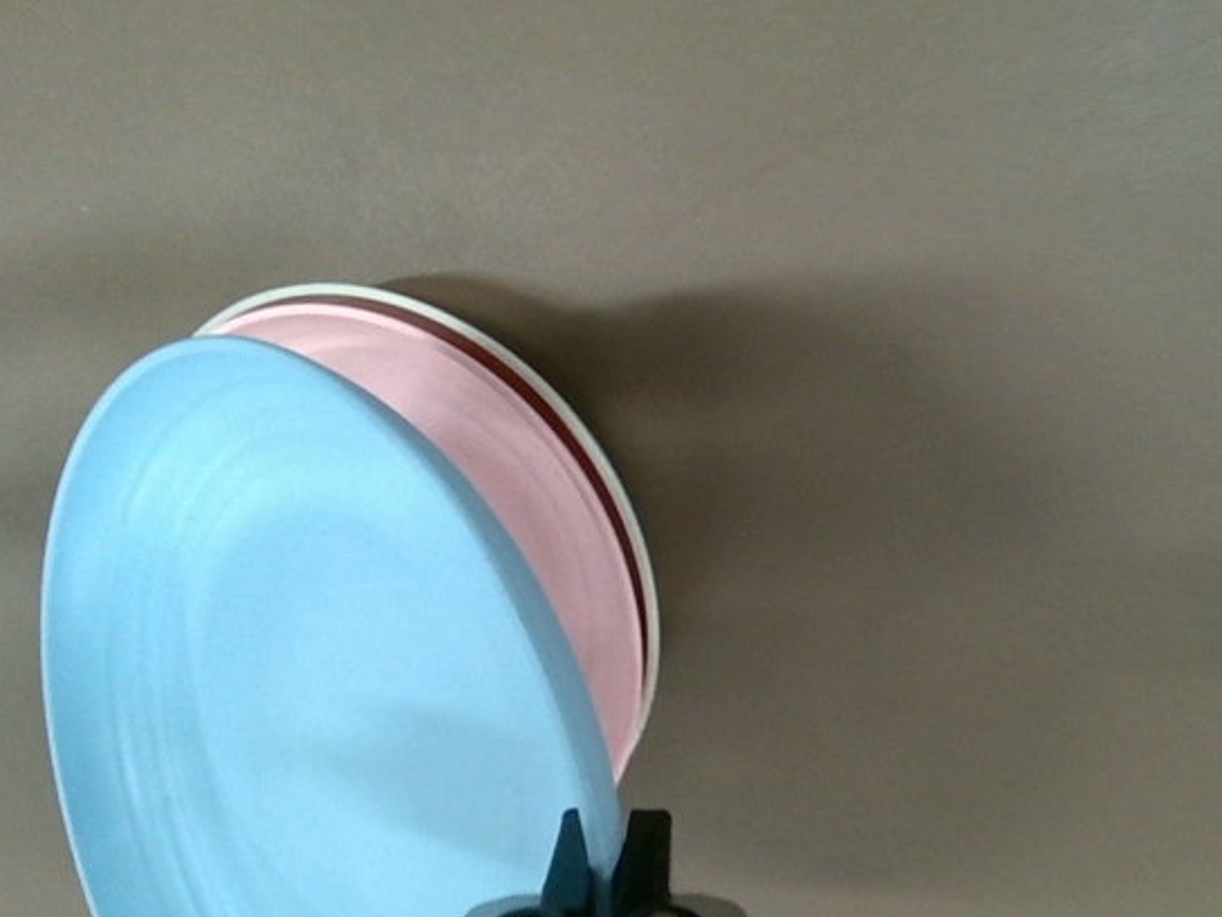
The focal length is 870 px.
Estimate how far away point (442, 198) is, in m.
0.266
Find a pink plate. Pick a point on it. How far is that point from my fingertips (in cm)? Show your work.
Where the fingertips would meet: at (616, 857), depth: about 16.4 cm
Pink plate: at (456, 382), depth: about 24.8 cm
Ahead = object depth - fingertip depth = 24.8 - 16.4 = 8.4 cm
Right of the fingertips: about -5.1 cm
Down from the fingertips: about -10.5 cm
Distance = sqrt(ahead^2 + right^2 + down^2) = sqrt(8.4^2 + (-5.1)^2 + (-10.5)^2) = 14.4 cm
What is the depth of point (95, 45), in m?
0.284
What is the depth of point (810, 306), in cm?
24.2
